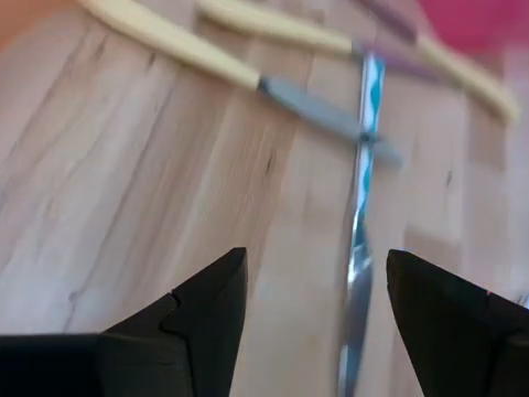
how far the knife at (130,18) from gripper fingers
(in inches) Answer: 7.4
